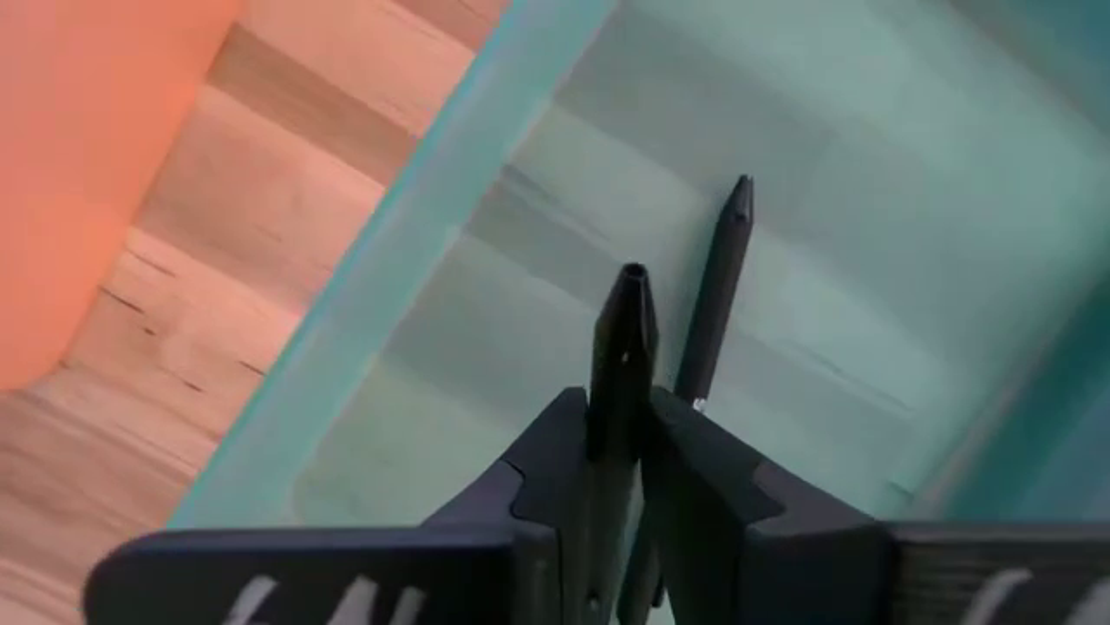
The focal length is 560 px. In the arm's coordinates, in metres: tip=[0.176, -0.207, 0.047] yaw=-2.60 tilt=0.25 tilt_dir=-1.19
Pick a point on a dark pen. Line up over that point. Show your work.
Dark pen: pixel (642, 591)
Going straight down, the gripper lands at: (619, 409)
Gap right in the picture ~ 0.017 m
Gap up in the picture ~ -0.075 m
Picture right, in the arm's axes = (cos(yaw), sin(yaw)) = (cos(-2.60), sin(-2.60)) = (-0.857, -0.516)
Picture up, in the arm's axes = (-sin(yaw), cos(yaw)) = (0.516, -0.857)
Move = gap right * picture right + gap up * picture up = 0.017 * (-0.857, -0.516) + (-0.075) * (0.516, -0.857) = (-0.053, 0.056) m
Goal = tip + move = (0.176, -0.207) + (-0.053, 0.056) = (0.123, -0.151) m
Length of the move = sqrt((-0.053)**2 + 0.056**2) = 0.077 m
Lined up before moving (within 0.02 m)? 0.077 >= 0.02, so no
